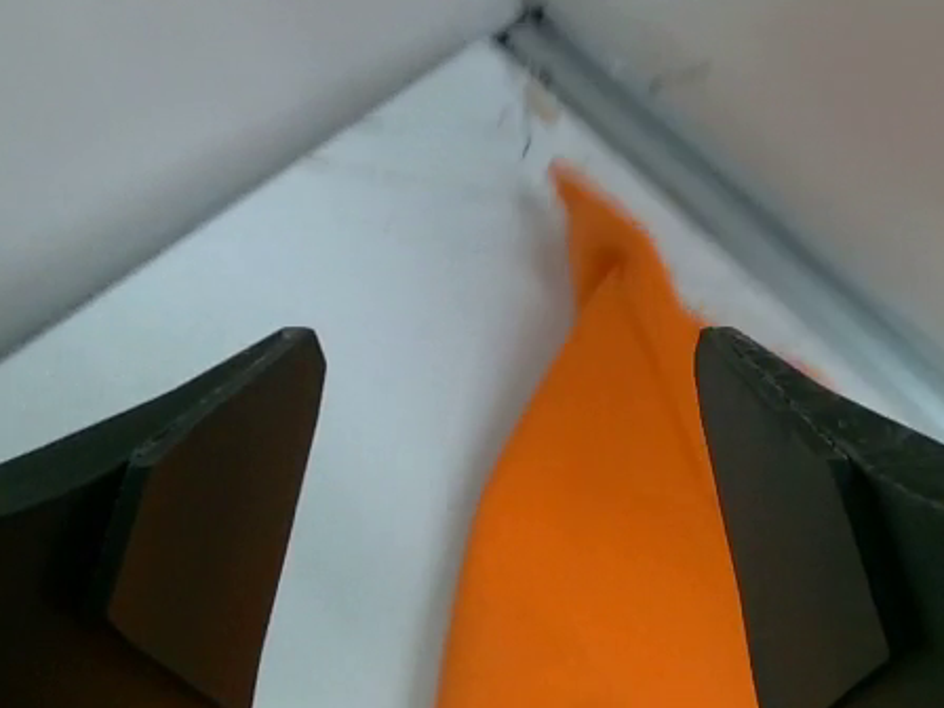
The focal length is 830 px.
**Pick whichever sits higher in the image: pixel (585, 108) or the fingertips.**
pixel (585, 108)

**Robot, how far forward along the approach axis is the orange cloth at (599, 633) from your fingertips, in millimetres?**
around 10 millimeters

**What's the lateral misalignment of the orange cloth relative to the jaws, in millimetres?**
right 32 millimeters

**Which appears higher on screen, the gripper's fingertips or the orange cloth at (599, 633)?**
the gripper's fingertips

